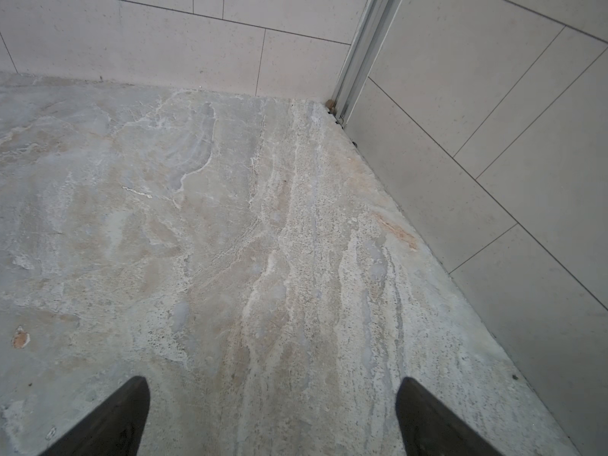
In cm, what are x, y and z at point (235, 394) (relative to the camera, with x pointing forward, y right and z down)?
(14.6, -4.2, 9.5)

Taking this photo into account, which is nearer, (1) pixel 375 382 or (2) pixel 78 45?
(1) pixel 375 382

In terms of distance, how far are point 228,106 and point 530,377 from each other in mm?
432

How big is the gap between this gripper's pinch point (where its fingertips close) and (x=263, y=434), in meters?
0.07

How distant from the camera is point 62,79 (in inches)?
11.05

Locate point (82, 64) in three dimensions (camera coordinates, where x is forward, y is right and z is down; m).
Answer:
(0.304, -0.284, -0.197)

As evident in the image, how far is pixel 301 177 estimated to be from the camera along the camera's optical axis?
30.5 cm

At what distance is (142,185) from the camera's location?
221mm

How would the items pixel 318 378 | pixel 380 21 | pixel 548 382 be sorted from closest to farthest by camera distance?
pixel 318 378 < pixel 548 382 < pixel 380 21

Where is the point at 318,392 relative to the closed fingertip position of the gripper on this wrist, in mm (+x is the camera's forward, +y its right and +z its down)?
(75, 23, 44)

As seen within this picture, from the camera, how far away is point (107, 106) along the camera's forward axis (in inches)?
10.91

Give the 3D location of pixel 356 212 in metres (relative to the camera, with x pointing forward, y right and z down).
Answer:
(0.296, 0.055, -0.014)

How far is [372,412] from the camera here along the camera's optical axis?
168 millimetres

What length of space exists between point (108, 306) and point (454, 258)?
36.0cm

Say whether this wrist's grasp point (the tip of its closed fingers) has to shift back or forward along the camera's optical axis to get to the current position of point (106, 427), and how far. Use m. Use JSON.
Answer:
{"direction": "back", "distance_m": 0.030}

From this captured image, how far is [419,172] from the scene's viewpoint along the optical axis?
1.241 feet

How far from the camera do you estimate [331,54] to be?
1.420 feet

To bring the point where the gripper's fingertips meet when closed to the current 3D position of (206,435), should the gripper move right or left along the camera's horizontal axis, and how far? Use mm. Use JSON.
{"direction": "left", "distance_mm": 39}

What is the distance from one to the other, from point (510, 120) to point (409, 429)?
0.31 m

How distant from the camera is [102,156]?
227 millimetres

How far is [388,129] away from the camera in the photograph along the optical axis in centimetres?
41.6

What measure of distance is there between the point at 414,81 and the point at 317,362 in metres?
0.36

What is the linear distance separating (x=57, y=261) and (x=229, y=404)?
15.1cm

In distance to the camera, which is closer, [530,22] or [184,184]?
[184,184]

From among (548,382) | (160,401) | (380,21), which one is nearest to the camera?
(160,401)

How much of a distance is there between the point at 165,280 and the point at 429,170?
340 mm

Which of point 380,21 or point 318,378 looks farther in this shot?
point 380,21
